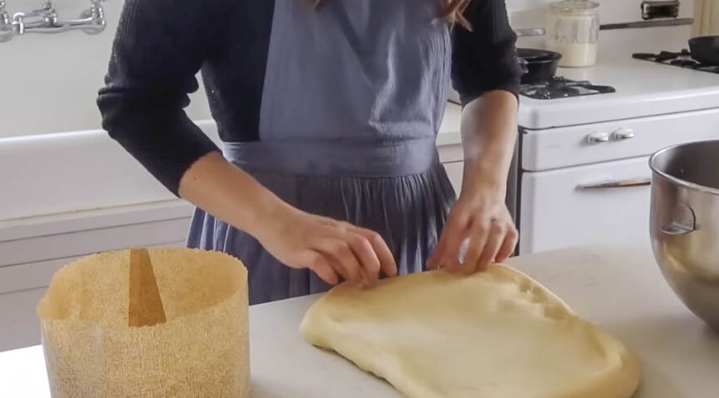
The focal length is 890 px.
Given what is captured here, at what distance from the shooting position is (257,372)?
0.68 metres

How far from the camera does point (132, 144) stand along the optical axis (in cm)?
86

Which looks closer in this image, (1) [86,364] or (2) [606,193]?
(1) [86,364]

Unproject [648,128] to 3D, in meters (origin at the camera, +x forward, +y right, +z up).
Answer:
(1.87, 0.61, 0.15)

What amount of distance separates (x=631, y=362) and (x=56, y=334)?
400 mm

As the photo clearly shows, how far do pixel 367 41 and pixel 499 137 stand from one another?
0.19 m

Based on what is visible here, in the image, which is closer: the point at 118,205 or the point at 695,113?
the point at 118,205

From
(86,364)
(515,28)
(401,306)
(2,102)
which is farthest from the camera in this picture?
(515,28)

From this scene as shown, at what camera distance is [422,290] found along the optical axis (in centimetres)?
78

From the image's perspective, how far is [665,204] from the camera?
70cm

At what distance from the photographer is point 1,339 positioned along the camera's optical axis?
1438 mm

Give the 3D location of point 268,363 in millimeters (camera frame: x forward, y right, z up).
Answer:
(694, -70, -128)

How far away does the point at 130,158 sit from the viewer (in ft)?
5.00

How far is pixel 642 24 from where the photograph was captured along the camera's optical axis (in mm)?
2460

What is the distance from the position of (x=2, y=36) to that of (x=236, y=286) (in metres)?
1.35

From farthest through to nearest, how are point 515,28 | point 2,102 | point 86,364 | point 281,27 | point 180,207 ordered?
1. point 515,28
2. point 2,102
3. point 180,207
4. point 281,27
5. point 86,364

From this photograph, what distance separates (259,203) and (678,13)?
2.04 metres

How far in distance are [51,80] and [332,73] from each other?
3.74 feet

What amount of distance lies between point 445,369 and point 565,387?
0.29ft

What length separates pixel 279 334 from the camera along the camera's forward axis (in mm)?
742

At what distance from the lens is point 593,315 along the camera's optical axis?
776 millimetres

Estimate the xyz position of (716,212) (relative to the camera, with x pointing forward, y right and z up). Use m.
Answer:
(0.66, 0.26, -0.01)

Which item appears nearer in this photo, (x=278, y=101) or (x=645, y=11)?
(x=278, y=101)
